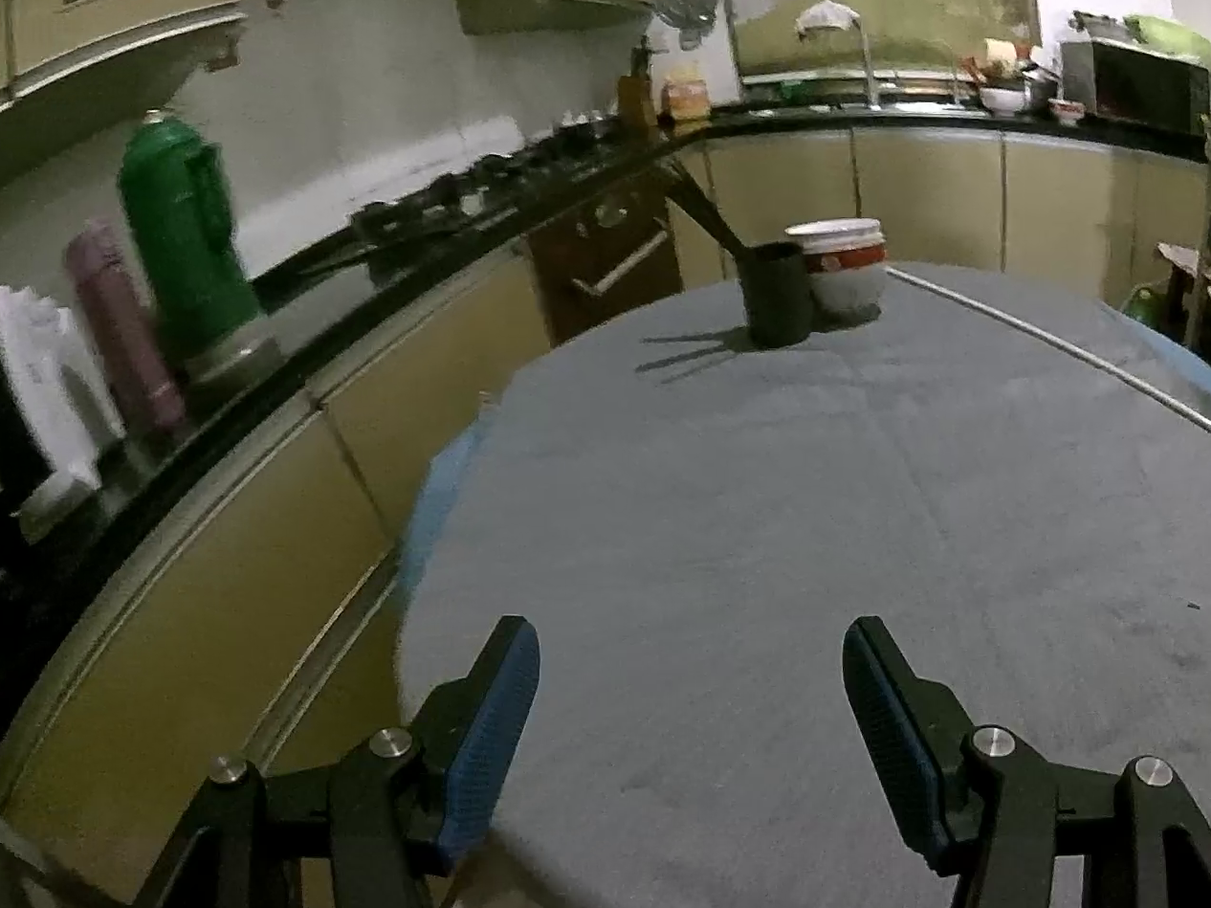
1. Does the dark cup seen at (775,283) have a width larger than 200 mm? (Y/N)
N
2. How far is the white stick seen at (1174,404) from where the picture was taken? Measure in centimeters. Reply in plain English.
The white stick seen at (1174,404) is at a depth of 43.3 cm.
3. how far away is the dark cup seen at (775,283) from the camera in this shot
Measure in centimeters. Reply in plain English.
The distance from the camera to the dark cup seen at (775,283) is 60.3 cm.
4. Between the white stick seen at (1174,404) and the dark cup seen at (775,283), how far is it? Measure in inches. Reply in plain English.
The straight-line distance between the dark cup seen at (775,283) and the white stick seen at (1174,404) is 17.7 in.
